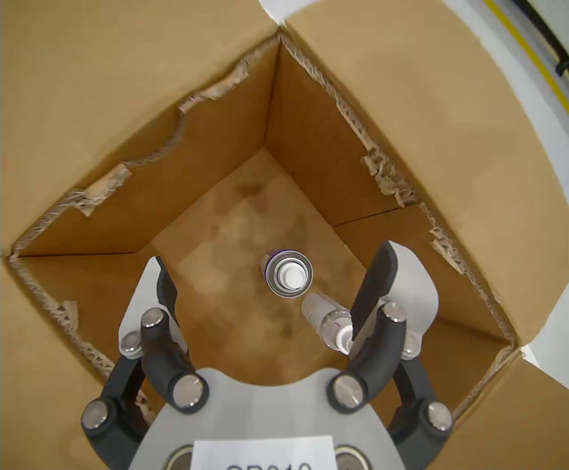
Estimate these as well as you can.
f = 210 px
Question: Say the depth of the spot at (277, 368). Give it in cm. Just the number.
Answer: 27.9

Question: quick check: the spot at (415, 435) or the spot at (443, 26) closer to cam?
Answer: spot at (415, 435)

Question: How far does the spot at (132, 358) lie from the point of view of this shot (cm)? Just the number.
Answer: 6.9

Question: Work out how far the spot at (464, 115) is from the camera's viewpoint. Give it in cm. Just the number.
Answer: 15.5

